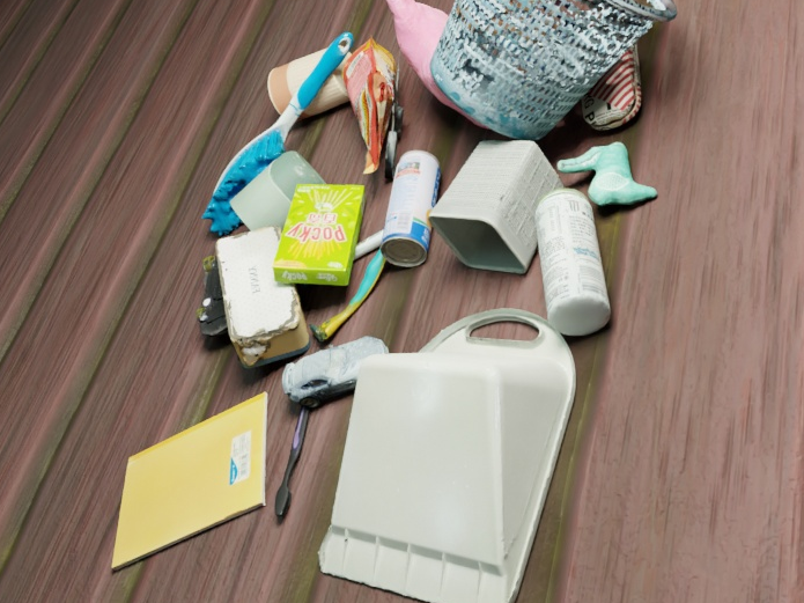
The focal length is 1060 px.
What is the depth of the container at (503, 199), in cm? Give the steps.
Opposite edges: (526, 140), (473, 268)
Physical size across the view ≈ 14.5 cm
Apparent size = √((526 - 473)² + (268 - 140)²) = 139 px
Depth = focal length · physical size / apparent size = 1060 · 14.5 / 139 = 110.6 cm
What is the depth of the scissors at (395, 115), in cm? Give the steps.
Opposite edges: (397, 63), (386, 182)
Physical size across the view ≈ 14.6 cm
Apparent size = √((397 - 386)² + (182 - 63)²) = 120 px
Depth = focal length · physical size / apparent size = 1060 · 14.6 / 120 = 129.0 cm
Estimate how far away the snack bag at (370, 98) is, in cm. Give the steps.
Opposite edges: (352, 50), (378, 169)
Physical size across the view ≈ 15.2 cm
Apparent size = √((378 - 352)² + (169 - 50)²) = 122 px
Depth = focal length · physical size / apparent size = 1060 · 15.2 / 122 = 132.1 cm
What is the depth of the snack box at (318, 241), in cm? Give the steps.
Opposite edges: (320, 183), (319, 285)
Physical size across the view ≈ 11.9 cm
Apparent size = √((320 - 319)² + (285 - 183)²) = 102 px
Depth = focal length · physical size / apparent size = 1060 · 11.9 / 102 = 123.7 cm
